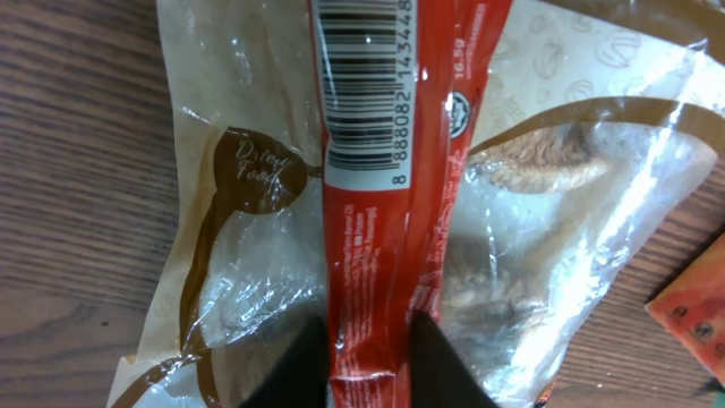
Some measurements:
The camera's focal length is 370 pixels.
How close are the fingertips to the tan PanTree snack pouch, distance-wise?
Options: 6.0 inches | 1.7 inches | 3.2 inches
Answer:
3.2 inches
